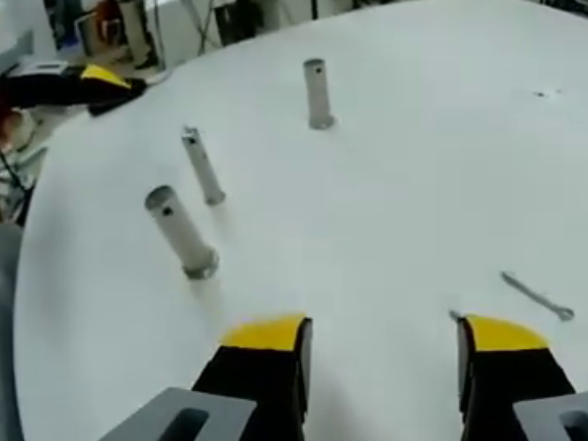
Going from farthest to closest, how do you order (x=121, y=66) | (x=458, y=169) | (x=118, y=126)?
(x=121, y=66) > (x=118, y=126) > (x=458, y=169)

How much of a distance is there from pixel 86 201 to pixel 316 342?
0.276m

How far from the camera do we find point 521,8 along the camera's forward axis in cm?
57.9

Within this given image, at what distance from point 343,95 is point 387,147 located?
0.110 meters

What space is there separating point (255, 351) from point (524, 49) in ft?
1.837

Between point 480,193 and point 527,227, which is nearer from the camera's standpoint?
point 527,227

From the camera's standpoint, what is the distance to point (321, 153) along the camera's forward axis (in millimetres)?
288

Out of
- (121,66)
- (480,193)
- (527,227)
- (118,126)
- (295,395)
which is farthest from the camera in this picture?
(121,66)

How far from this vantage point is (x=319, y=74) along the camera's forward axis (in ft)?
0.902

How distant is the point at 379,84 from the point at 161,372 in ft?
1.159

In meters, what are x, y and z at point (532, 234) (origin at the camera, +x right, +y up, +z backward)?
(0.153, -0.014, -0.184)

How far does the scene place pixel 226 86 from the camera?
434mm

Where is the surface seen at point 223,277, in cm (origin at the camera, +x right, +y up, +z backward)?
(-4.7, -3.7, -21.8)

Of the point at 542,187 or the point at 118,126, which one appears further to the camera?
the point at 118,126

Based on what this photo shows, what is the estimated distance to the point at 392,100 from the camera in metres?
0.331

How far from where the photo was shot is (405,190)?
23.7 centimetres

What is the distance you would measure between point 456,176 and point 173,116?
0.337 meters

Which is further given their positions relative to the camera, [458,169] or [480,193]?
[458,169]

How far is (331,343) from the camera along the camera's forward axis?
17.3cm

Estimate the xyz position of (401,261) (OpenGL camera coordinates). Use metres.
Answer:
(0.064, -0.026, -0.198)

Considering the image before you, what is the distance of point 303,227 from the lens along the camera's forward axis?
23.4 centimetres

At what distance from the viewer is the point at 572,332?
0.134 meters

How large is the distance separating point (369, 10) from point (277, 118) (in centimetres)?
47.3
